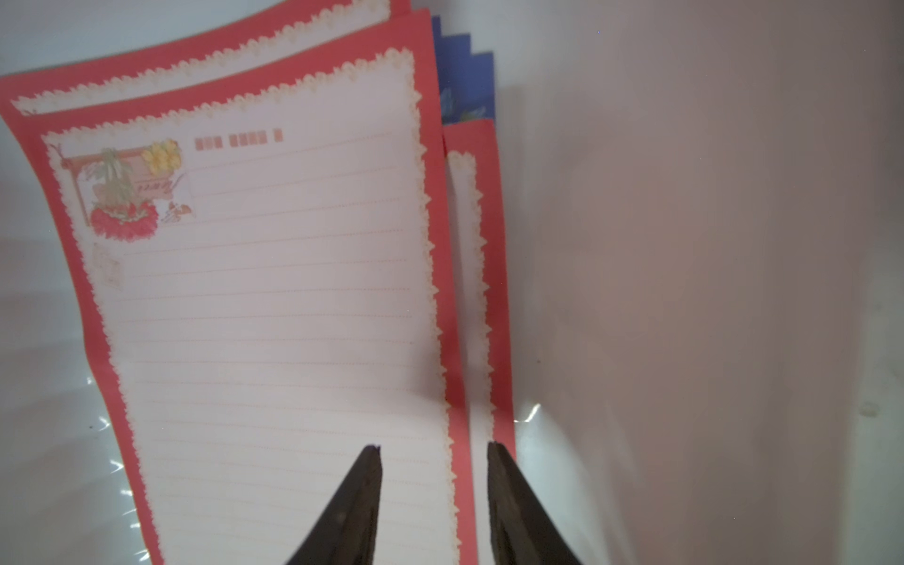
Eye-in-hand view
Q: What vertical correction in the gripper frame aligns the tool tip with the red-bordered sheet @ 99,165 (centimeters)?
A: Shift 7.0 cm up.
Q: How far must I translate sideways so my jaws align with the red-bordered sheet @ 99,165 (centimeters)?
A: Around 14.2 cm to the left.
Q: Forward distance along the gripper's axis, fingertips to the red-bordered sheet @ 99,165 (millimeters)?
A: 74 mm along the approach axis.
